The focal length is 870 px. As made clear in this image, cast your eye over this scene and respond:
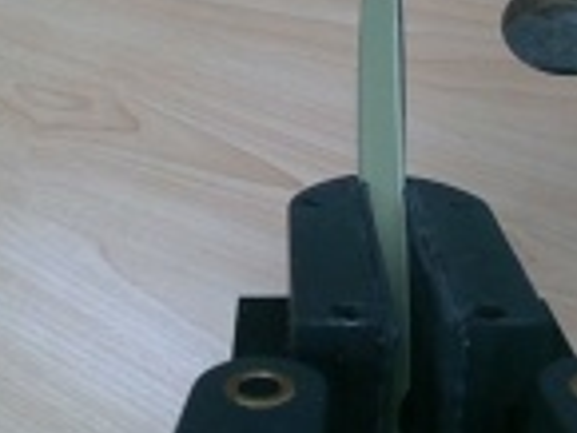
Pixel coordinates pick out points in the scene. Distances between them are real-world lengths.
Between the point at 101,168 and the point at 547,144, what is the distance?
16.4cm

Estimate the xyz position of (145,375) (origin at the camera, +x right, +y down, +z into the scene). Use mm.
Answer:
(-47, 52, 285)

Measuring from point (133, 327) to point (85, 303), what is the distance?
2.1 centimetres

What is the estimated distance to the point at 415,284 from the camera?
94 mm

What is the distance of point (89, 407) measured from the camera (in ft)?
0.93

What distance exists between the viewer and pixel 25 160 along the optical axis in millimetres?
337

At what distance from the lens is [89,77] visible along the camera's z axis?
1.159 feet

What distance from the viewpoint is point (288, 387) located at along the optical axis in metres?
0.07

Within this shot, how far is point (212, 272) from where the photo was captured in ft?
0.98

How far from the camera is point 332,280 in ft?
0.28

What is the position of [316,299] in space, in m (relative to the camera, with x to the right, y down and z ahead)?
(0.003, 0.008, 0.082)

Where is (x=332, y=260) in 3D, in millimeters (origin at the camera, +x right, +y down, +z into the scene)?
(5, 5, 90)

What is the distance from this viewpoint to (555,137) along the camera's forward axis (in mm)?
303

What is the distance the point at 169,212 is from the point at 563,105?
0.15 meters

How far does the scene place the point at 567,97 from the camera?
12.19 inches

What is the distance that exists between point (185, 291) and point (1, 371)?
6.7cm

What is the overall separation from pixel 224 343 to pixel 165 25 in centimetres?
14.6
